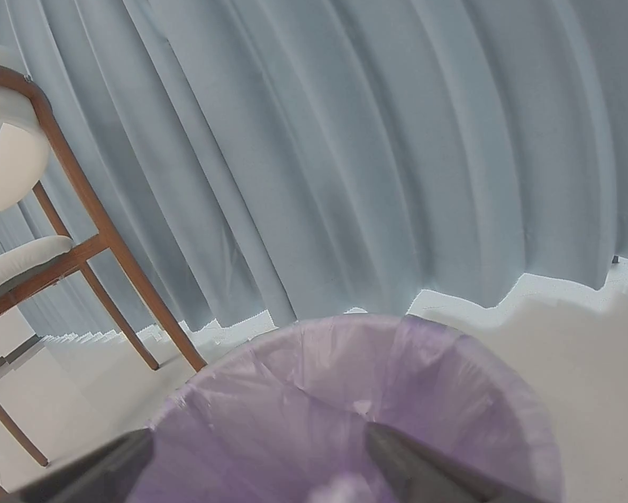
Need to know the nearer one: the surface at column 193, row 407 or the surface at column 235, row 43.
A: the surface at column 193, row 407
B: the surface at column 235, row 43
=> A
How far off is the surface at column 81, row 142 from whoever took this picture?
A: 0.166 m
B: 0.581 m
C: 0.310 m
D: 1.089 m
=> B
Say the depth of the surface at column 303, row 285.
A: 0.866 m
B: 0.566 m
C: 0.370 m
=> B
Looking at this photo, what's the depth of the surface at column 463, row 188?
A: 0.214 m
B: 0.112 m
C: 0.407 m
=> C
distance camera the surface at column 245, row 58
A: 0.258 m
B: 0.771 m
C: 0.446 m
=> C
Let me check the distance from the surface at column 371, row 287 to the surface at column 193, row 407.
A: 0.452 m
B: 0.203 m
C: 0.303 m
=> A
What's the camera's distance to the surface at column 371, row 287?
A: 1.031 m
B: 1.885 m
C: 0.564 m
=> C
